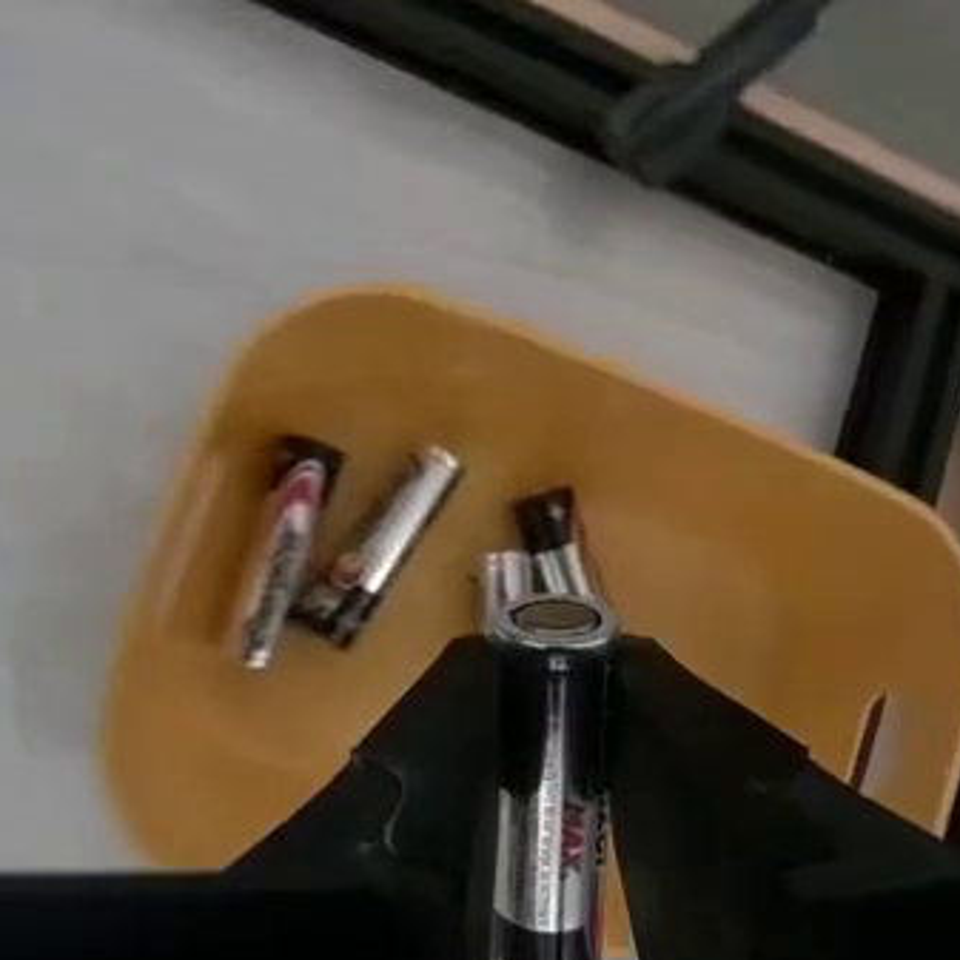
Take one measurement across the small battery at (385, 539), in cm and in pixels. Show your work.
Physical size ≈ 4.7 cm
Endpoints: (316, 631), (450, 454)
Size in pixels = √((450 - 316)² + (631 - 454)²) = 222 px
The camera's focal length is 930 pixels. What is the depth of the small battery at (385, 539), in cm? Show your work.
Distance = focal length × physical size / size in pixels = 930 × 4.7 / 222 = 19.7 cm
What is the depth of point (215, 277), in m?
0.20
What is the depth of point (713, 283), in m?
0.23
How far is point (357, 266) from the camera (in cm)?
21.2
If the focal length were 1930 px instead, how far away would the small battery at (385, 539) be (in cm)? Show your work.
Distance = focal length × physical size / size in pixels = 1930 × 4.7 / 222 = 40.9 cm
